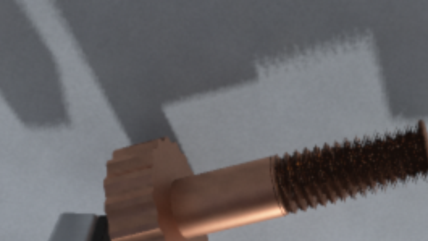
Would point [299, 49] be farther from the viewpoint than point [9, 175]? Answer in JSON. Answer: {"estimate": false}
Now determine: point [44, 199] or point [401, 33], which is farther from the camera? Answer in JSON. Answer: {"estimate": "point [44, 199]"}
Checking: how far is point [348, 209] from my camera right now, in inches? A rough figure will do. Answer in JSON. Answer: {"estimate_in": 6}
what is distance of the bolt at [236, 196] to the camera
I need it in inches. A rough figure will do. Answer in JSON. Answer: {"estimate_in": 5}
